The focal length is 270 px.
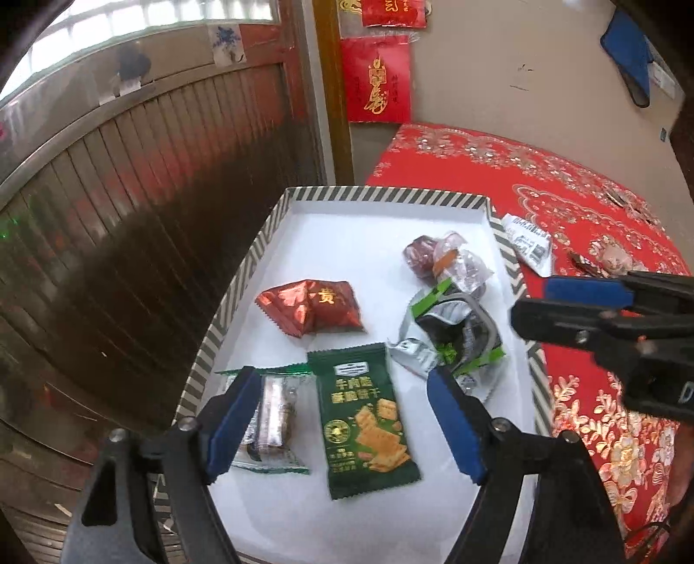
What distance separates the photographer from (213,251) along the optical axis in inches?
14.77

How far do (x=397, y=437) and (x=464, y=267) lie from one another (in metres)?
0.126

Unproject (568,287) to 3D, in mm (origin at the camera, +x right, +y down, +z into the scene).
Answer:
(98, -5, 85)

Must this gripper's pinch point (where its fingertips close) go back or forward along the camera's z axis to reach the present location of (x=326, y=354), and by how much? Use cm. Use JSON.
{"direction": "forward", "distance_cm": 4.1}

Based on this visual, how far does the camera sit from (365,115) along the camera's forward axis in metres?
0.587

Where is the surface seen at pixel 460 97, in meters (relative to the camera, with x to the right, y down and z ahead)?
(0.297, -0.508, 0.483)

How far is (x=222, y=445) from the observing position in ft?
0.223

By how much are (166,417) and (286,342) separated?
28.6 centimetres

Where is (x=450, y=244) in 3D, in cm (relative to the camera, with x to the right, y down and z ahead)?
(8.3, -4.2, 19.2)

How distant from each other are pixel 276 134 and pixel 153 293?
377 mm

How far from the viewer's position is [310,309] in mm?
177

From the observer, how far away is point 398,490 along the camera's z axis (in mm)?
125

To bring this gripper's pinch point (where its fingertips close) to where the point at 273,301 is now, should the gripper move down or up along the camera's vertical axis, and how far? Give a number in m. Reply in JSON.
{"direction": "up", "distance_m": 0.033}

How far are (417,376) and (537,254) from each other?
0.181m

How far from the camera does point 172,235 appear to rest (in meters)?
0.292

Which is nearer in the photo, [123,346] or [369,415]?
[369,415]

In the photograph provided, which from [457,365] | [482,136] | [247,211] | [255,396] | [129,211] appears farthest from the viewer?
[482,136]

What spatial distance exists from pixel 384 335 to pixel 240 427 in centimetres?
13.0

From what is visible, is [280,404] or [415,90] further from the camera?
[415,90]

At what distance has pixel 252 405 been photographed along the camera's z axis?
98 millimetres

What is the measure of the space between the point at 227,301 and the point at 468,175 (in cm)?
38.2

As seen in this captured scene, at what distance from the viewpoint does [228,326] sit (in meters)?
0.187

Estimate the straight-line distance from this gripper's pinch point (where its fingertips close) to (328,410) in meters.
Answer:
0.035

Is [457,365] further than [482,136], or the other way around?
[482,136]

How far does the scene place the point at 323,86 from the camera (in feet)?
1.607

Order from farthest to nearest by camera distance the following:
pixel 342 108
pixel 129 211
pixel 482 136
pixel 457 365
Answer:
pixel 342 108, pixel 482 136, pixel 129 211, pixel 457 365

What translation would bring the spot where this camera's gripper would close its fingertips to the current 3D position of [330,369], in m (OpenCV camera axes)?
(-0.007, 0.010, 0.033)
